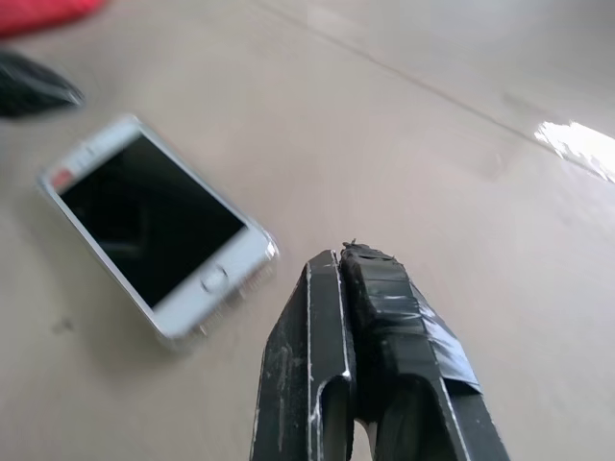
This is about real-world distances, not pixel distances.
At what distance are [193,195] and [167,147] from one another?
4.6 cm

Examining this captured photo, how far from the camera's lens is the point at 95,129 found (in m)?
0.216

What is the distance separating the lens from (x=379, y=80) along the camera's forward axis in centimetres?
21.1

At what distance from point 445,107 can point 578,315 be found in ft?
0.381

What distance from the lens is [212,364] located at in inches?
6.01

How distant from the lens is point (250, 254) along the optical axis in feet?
0.527

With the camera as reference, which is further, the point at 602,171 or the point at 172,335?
the point at 602,171

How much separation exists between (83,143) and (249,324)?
14.5 centimetres

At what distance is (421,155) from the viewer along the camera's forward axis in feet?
0.612

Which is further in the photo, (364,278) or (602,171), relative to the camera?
(602,171)

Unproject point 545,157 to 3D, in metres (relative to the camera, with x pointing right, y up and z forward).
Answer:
(0.117, 0.035, 0.181)

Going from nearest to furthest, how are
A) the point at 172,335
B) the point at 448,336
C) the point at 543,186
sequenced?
the point at 448,336, the point at 172,335, the point at 543,186

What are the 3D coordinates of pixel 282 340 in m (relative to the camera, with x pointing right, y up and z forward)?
(-0.003, -0.019, 0.066)

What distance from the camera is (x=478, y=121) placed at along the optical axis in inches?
7.61

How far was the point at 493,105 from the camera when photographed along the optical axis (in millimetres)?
197

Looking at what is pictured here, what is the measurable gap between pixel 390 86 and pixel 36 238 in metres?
0.201

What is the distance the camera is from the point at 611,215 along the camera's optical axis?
165mm
